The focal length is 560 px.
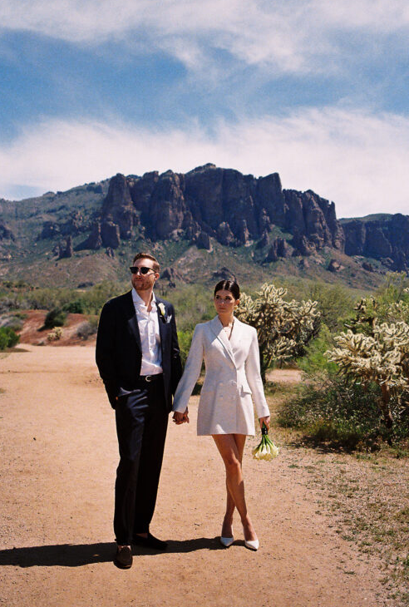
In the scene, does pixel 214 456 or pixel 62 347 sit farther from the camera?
pixel 62 347

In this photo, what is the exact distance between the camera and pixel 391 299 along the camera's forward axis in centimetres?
1377

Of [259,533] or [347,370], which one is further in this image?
[347,370]

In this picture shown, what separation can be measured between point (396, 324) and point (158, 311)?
568cm

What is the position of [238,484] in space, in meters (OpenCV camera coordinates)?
(0.27, 1.44, 4.31)

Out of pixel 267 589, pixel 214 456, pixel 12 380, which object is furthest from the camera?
pixel 12 380

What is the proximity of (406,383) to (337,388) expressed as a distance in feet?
3.78

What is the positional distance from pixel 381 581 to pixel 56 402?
8809mm

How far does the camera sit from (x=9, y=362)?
1872 cm

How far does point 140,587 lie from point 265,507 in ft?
6.50

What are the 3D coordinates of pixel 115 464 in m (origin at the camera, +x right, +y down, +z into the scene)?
(-1.13, 2.06, 6.98)

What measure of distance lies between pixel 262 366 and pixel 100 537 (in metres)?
8.99

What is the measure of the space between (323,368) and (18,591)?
6867 mm

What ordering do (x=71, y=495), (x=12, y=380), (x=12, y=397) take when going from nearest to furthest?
(x=71, y=495) < (x=12, y=397) < (x=12, y=380)

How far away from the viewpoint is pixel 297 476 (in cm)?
647

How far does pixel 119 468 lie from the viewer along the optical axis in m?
4.14

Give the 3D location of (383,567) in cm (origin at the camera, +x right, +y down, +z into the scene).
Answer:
(135, 199, 404)

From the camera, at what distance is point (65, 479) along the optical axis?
624 cm

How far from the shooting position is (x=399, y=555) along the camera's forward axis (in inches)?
166

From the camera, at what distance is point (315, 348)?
1109cm

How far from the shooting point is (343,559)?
422cm

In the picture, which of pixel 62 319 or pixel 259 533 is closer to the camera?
pixel 259 533

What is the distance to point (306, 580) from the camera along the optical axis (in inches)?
152
